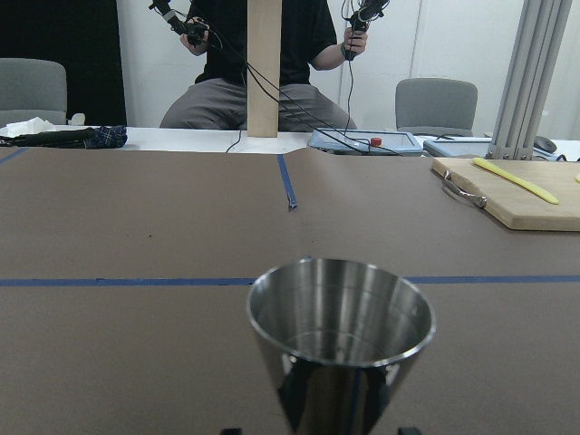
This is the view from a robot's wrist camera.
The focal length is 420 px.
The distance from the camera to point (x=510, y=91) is 67.1 cm.
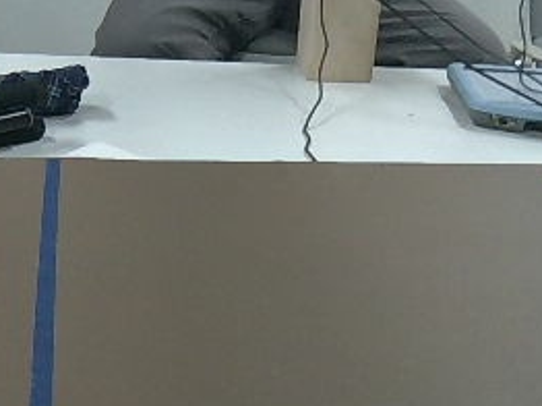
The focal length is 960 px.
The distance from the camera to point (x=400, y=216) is 67.1 cm.
